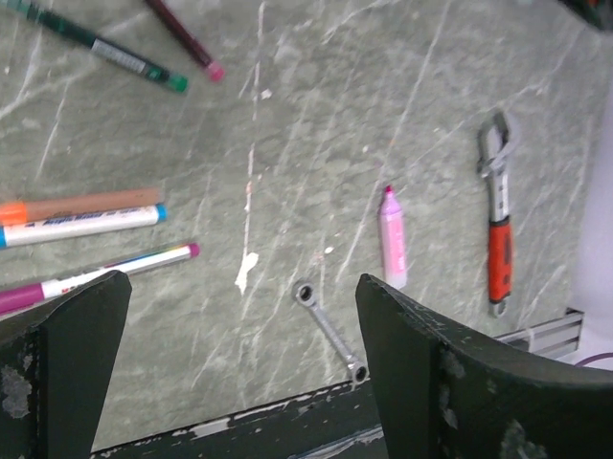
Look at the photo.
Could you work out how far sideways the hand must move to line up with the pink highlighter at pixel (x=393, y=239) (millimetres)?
Right by 130 mm
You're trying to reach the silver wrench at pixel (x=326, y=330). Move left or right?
Right
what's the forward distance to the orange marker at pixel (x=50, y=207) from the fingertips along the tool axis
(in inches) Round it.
Around 3 in
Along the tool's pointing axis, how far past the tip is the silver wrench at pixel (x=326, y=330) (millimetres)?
Around 87 mm
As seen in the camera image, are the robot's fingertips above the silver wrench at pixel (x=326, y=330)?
Yes
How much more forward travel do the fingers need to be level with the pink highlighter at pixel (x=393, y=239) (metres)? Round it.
Around 0.16 m
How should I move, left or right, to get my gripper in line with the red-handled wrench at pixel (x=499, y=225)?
Right
